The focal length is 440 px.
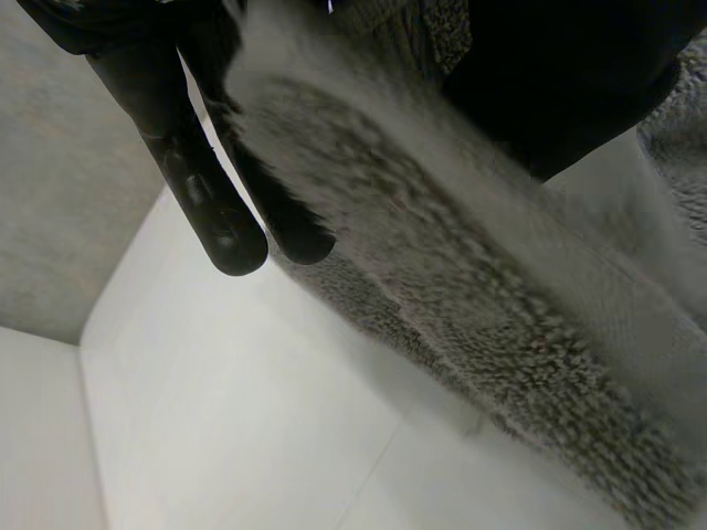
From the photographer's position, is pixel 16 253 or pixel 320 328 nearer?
pixel 320 328

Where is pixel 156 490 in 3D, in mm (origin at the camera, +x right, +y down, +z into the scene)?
(-146, 164, 317)

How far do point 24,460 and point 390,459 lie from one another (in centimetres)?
36.6

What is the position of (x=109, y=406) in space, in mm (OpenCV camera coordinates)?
(-249, 141, 438)

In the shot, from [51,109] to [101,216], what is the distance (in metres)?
0.140

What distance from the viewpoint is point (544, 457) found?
15.3 centimetres

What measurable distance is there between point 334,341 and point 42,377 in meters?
0.440

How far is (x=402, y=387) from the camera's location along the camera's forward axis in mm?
204

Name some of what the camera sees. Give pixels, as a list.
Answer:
- cloth [463,275]

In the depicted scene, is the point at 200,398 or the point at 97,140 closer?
the point at 200,398

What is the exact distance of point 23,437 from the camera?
0.402 meters

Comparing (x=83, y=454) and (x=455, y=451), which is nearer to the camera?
(x=455, y=451)

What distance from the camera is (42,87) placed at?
19.93 inches

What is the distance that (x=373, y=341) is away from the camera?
0.228 meters

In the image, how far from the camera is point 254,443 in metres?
0.259

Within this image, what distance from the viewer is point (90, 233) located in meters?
0.585

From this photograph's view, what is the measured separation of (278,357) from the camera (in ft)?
0.904

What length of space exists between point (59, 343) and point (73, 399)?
133 mm
